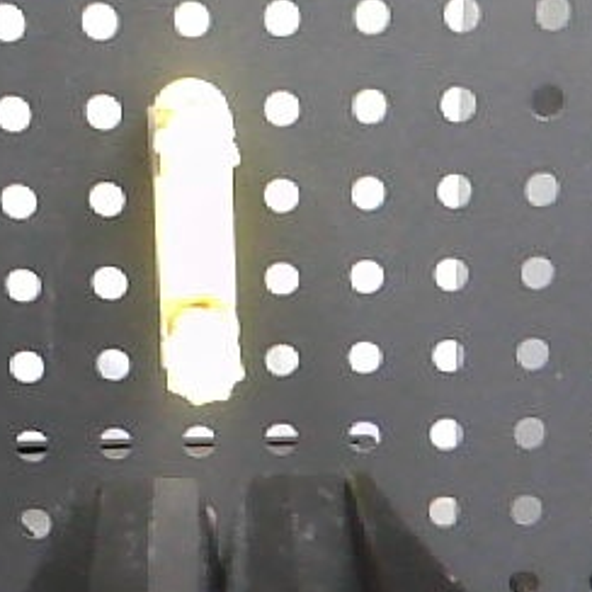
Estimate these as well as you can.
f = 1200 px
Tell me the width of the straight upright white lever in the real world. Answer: I'd put it at 1.3cm.
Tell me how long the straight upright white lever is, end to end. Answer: 5.7cm, roughly.
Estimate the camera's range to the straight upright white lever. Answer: The camera is 20.3cm from the straight upright white lever.
